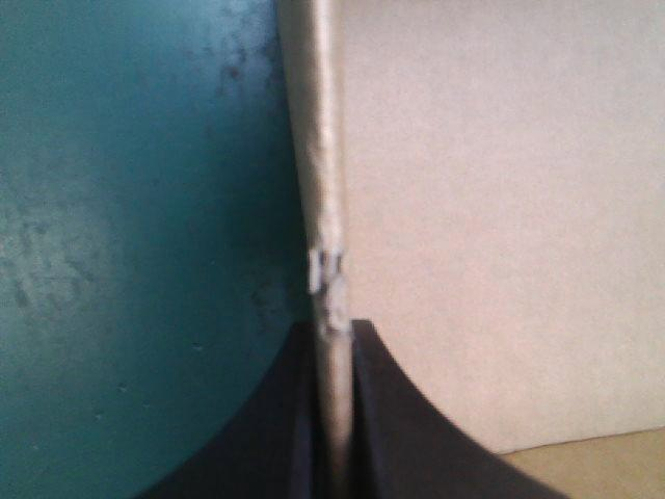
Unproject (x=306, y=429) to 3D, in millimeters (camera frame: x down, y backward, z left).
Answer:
(30, -75, 3)

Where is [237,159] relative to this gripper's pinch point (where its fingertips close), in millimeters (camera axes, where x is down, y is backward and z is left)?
(-51, -37, 30)

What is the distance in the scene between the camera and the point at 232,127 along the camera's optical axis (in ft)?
0.51

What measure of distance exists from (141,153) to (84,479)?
117 mm

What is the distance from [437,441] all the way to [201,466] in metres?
0.03

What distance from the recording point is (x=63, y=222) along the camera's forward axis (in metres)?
0.16

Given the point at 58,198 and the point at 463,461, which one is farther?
the point at 58,198

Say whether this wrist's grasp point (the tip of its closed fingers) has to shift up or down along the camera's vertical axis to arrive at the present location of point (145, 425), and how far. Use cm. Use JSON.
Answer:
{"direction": "down", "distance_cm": 3.7}

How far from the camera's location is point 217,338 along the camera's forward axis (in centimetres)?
17.1

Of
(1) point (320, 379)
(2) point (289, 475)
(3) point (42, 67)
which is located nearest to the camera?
(2) point (289, 475)

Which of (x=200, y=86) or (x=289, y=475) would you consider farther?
(x=200, y=86)

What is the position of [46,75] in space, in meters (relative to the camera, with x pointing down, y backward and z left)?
(-0.042, -0.145, 0.079)

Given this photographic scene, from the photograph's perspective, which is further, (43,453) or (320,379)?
(43,453)

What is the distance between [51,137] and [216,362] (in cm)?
8.6

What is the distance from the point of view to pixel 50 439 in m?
0.17

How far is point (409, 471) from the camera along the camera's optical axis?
0.206ft

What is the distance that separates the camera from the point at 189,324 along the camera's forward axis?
16.9 cm

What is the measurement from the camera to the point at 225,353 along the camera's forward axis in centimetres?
17.3

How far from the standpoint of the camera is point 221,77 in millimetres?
150

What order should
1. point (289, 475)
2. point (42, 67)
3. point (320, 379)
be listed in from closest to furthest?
point (289, 475)
point (320, 379)
point (42, 67)

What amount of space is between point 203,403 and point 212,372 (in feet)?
0.04

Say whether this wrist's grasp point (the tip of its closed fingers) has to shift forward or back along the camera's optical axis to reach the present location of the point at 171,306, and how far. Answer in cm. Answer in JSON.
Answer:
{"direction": "forward", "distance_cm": 4.6}

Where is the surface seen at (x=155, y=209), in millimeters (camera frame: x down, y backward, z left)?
(-5, -158, 53)

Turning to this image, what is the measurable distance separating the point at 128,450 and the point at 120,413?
0.01 meters

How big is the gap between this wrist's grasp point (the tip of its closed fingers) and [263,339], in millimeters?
59

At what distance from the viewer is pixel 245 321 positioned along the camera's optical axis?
17.1cm

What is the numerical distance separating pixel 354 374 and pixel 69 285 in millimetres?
109
